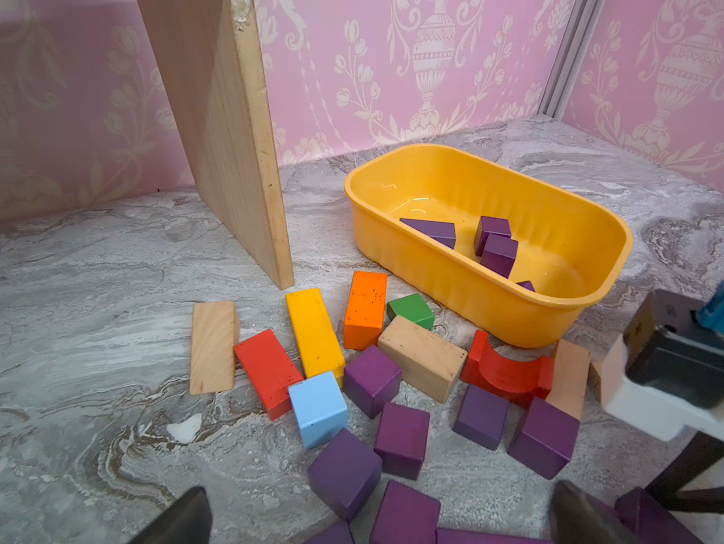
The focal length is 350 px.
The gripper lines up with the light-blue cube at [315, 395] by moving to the left.
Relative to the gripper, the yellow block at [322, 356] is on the left.
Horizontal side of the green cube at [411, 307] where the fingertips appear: left
